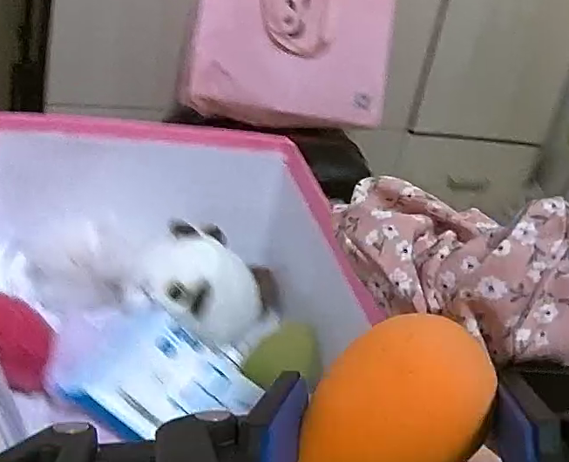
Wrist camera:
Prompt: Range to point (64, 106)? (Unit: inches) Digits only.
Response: 43.1

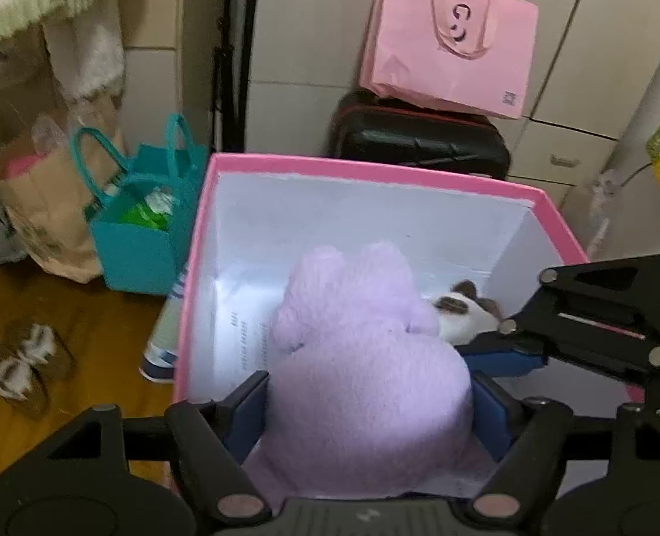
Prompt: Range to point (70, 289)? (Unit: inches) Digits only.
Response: 41.7

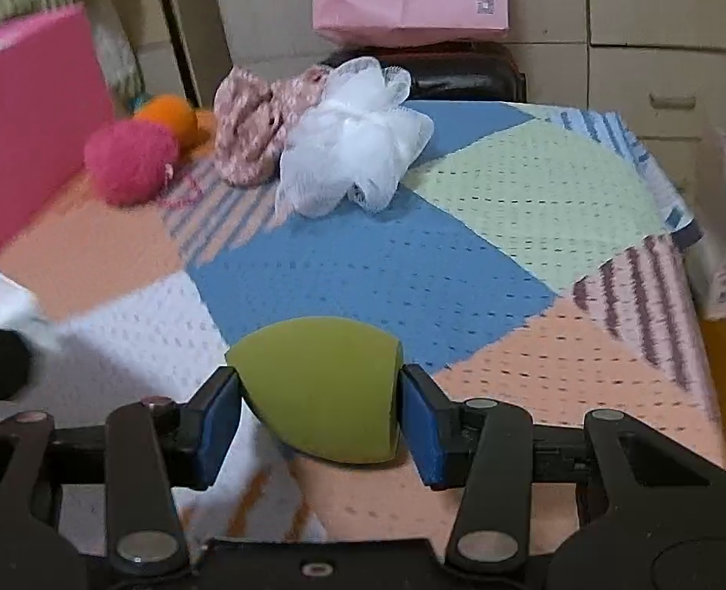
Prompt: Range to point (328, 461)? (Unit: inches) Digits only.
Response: 6.8

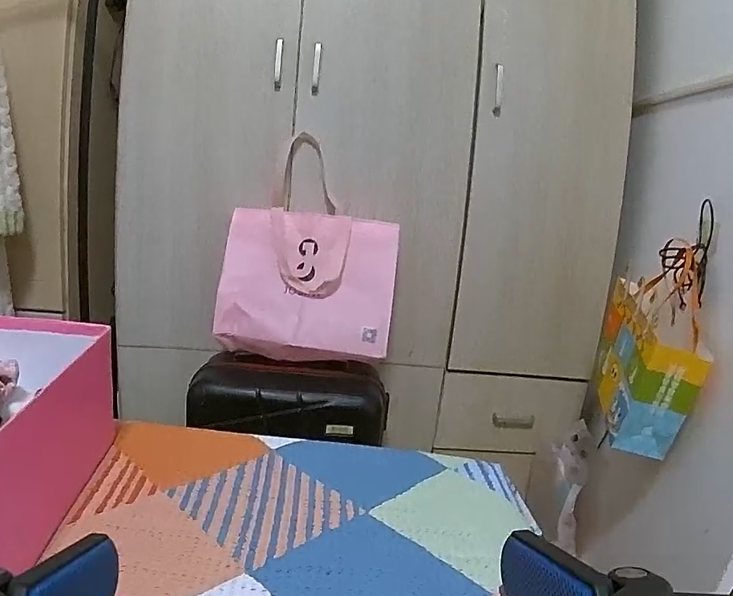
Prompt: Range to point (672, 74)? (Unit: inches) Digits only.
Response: 41.8

